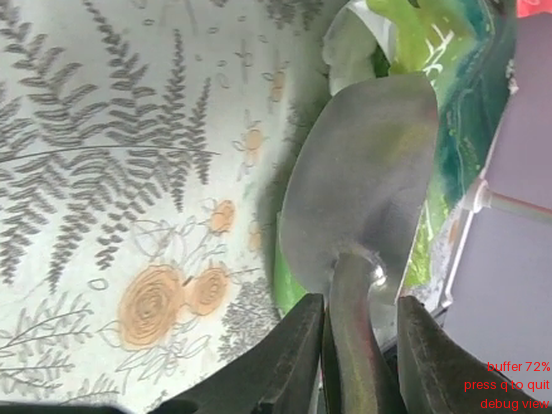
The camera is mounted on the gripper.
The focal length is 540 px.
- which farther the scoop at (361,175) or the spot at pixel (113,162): the spot at pixel (113,162)
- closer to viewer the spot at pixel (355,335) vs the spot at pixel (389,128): the spot at pixel (355,335)
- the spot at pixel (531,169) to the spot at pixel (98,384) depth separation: 568 mm
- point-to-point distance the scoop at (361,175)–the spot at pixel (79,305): 128 mm
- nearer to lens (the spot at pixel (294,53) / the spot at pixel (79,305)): the spot at pixel (79,305)
